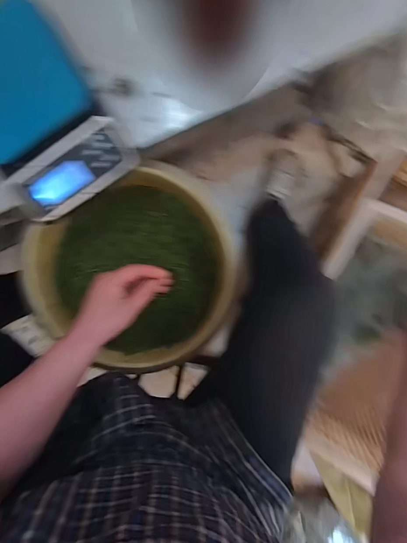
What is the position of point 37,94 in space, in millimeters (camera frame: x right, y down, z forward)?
(-261, -277, 461)

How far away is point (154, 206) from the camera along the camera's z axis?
1.948 feet

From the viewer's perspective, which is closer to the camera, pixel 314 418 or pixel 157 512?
pixel 157 512

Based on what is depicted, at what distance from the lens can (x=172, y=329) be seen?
55.6 cm

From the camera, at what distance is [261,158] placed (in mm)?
787

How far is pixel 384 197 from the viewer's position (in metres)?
0.685

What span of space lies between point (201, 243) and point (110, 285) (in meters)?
0.230

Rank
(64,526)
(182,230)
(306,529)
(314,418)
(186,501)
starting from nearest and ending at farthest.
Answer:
(64,526), (186,501), (182,230), (314,418), (306,529)

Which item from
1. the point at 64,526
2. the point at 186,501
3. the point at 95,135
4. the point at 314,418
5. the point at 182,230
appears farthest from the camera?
the point at 314,418

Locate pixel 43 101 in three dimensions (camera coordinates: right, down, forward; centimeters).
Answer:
(-25.5, -27.1, 46.9)

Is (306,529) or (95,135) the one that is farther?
(306,529)

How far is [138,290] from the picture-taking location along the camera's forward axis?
0.392 m

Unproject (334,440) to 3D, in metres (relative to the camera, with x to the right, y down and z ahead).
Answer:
(0.253, 0.327, 0.568)

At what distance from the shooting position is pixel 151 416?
0.390 metres

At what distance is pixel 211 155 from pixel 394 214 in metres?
0.444

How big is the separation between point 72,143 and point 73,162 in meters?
0.021

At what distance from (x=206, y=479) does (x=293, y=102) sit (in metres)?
0.665

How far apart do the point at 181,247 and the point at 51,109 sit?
310 millimetres

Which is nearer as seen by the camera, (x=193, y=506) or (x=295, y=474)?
(x=193, y=506)

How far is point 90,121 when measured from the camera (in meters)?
0.339

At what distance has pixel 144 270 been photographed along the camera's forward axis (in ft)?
1.307

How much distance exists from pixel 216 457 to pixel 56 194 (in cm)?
39.1

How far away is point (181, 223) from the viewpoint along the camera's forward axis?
0.558m
